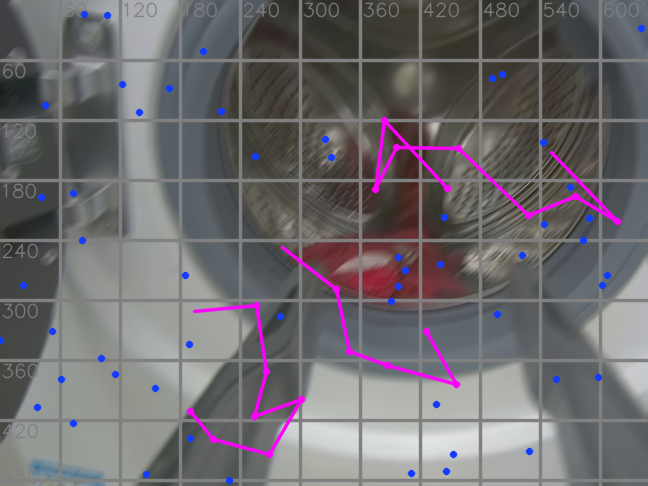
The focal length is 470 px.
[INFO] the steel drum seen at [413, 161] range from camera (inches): 27.1
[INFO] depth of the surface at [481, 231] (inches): 28.1
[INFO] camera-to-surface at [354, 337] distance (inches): 15.5
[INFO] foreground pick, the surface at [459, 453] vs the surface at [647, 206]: surface at [647, 206]
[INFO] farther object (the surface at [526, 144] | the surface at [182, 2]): surface at [526, 144]
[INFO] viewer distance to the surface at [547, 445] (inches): 14.9
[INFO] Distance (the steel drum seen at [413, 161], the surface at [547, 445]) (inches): 17.2
